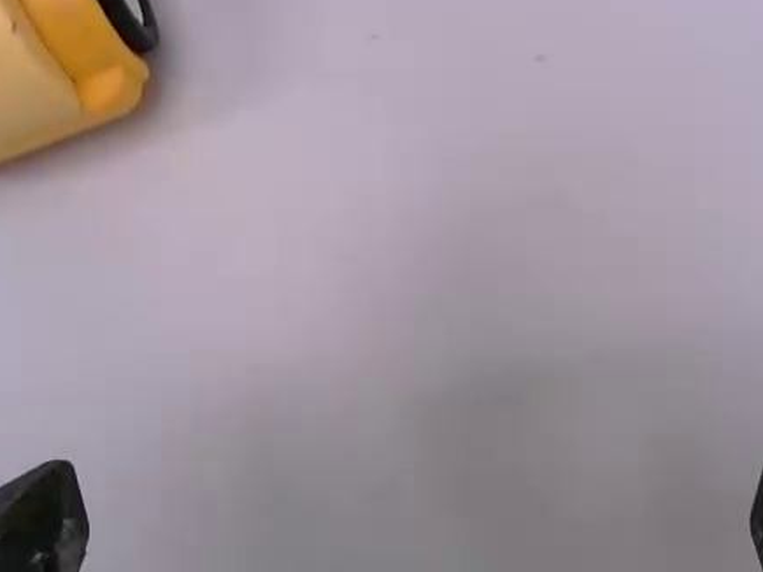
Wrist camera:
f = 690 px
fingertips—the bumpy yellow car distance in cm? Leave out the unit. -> 10.2
